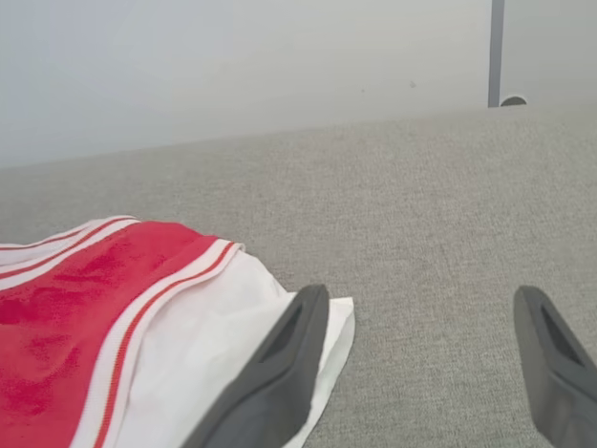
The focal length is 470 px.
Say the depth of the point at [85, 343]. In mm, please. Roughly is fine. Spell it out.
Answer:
two hundred thirty-one millimetres
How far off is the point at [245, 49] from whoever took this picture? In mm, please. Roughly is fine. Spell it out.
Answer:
five hundred seventy-six millimetres
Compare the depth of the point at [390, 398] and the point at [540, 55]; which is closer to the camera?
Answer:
the point at [390, 398]
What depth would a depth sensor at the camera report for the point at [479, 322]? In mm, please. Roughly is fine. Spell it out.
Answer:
two hundred seventeen millimetres
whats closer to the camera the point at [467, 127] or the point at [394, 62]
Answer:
the point at [467, 127]
